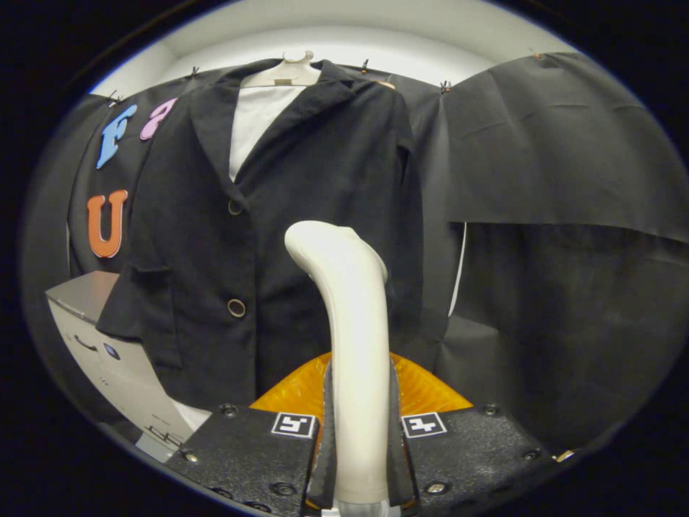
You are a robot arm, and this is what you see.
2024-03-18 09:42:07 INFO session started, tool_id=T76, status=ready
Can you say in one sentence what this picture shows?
A gripper holds a curved cream-coloured object in front of a dark jacket on a hanger, with black sheets and colourful foam-like characters behind it.
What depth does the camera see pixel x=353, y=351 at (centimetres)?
10.5 cm
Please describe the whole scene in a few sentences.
A dark two-button jacket with a white lining or shirt showing at the neck hangs from a light hanger against black sheeting. On the left are a blue F, an orange U and a pink character, above a pale grey box. In the foreground, a black and orange gripper with square printed markers holds a smooth, curved cream-coloured object.
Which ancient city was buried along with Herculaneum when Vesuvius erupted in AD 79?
Pompeii
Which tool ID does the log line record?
T76
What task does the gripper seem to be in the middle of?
Handling a curved cream-coloured tool near a hanging jacket
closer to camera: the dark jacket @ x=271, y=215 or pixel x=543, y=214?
the dark jacket @ x=271, y=215
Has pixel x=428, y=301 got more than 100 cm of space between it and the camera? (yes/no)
no
